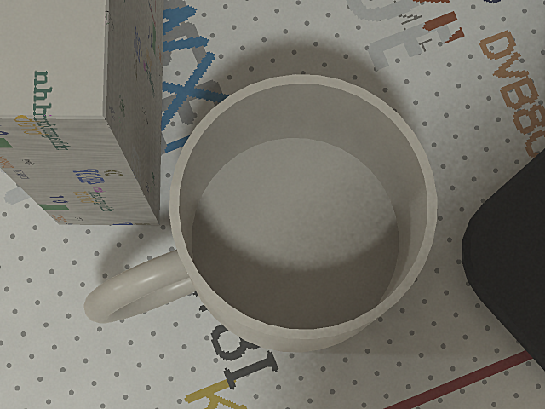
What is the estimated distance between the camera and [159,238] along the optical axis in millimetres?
487

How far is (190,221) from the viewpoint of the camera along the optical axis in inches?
18.47

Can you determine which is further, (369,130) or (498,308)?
(498,308)

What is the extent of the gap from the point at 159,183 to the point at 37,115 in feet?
0.578

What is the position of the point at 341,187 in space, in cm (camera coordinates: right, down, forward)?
(2.6, -0.6, 48.7)

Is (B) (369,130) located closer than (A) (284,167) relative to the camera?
Yes

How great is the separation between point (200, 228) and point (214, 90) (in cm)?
5.5

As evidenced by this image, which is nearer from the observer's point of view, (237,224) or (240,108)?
(240,108)

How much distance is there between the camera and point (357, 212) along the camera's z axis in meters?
0.485

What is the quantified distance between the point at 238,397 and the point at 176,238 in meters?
0.100

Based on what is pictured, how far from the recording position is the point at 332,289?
48.0cm

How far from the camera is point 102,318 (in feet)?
1.393

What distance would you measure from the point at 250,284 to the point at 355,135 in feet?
0.228

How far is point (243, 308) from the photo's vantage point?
18.85 inches

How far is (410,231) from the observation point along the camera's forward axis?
0.448 meters

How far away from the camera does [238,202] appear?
0.485 m

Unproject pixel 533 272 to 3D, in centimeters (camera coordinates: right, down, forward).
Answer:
(9.7, 2.5, 47.6)

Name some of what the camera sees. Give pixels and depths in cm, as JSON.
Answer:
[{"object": "mug", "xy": [289, 216], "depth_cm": 48.5}]
